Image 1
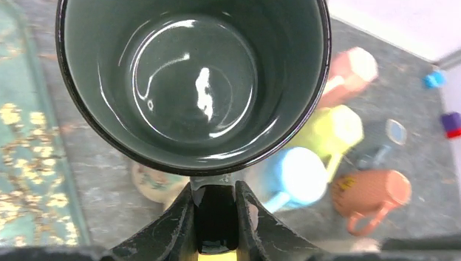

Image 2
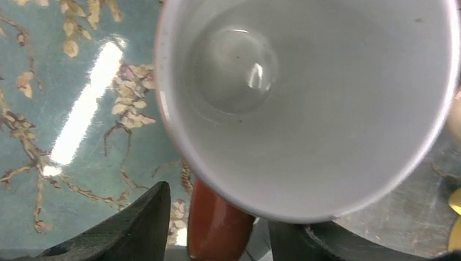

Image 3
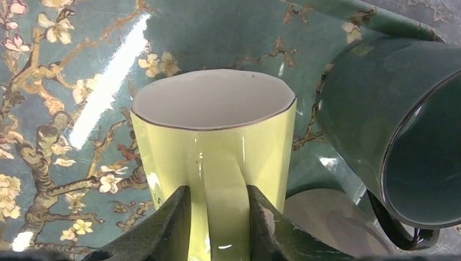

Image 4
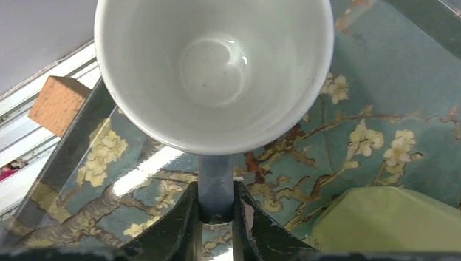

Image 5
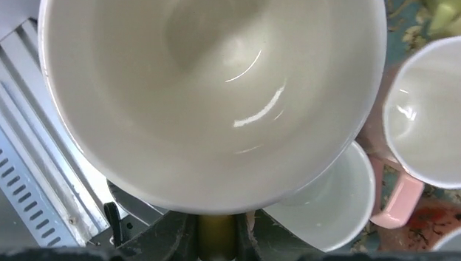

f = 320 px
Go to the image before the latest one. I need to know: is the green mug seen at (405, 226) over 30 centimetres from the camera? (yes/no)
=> no
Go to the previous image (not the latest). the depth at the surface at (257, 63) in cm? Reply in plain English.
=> 13.5 centimetres.
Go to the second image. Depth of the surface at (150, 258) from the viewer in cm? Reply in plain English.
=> About 10.6 centimetres.
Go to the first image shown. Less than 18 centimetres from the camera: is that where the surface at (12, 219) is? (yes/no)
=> no
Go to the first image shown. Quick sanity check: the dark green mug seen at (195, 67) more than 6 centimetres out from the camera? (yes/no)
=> yes
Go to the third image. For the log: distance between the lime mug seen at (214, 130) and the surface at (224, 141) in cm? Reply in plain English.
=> Just about 0.7 centimetres.
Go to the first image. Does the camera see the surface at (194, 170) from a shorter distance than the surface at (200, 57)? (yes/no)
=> yes
